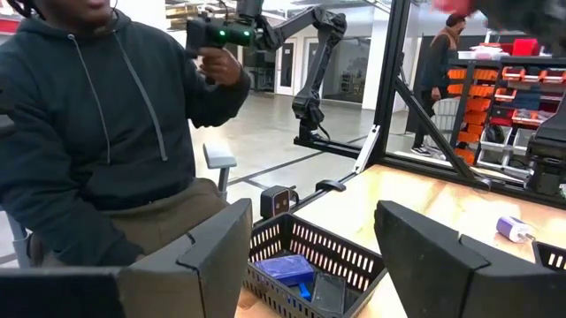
depth from camera for the spot at pixel (159,132)
Use inches. Format: JSON
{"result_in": 19.6}
Report the depth value at the spot at pixel (287,71). Use inches. Format: JSON
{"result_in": 166.2}
Need the farther of the spot at pixel (401,155) and the spot at pixel (460,301) from the camera. Format: JSON
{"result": "spot at pixel (401,155)"}
How much distance separates the camera from the spot at pixel (481,230), in inches? Format: JSON
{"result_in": 19.0}
Which is further into the scene, the spot at pixel (370,216) or the spot at pixel (350,79)? Format: JSON
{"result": "spot at pixel (350,79)"}
